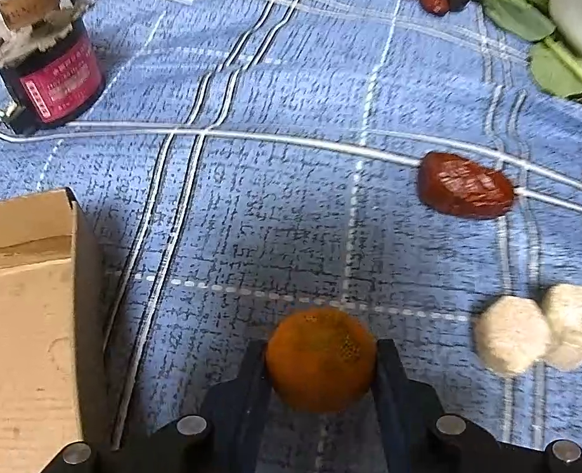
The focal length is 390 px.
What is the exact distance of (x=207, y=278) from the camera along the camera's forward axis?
0.488ft

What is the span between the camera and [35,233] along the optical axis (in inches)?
5.10

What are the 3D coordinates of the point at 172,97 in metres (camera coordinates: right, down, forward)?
(-0.066, -0.076, 0.199)

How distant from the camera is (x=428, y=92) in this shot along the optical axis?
7.83 inches

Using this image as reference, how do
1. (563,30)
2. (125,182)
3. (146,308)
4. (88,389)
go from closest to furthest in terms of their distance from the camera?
(88,389) → (146,308) → (125,182) → (563,30)

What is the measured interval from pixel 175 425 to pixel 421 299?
0.103 m

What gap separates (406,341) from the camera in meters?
0.136

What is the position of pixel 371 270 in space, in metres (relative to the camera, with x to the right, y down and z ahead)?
(0.031, 0.013, 0.150)

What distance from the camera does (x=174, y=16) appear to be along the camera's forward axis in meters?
0.241

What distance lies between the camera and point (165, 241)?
15.7 centimetres

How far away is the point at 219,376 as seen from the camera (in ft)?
0.427

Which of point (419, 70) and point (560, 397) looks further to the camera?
point (419, 70)

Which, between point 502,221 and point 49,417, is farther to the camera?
point 502,221

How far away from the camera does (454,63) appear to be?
0.217 metres

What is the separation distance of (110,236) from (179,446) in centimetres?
11.1

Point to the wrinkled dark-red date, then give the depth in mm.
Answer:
(465, 185), 147 mm

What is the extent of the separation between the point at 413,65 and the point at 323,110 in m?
0.073

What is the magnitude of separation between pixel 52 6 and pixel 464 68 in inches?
9.59
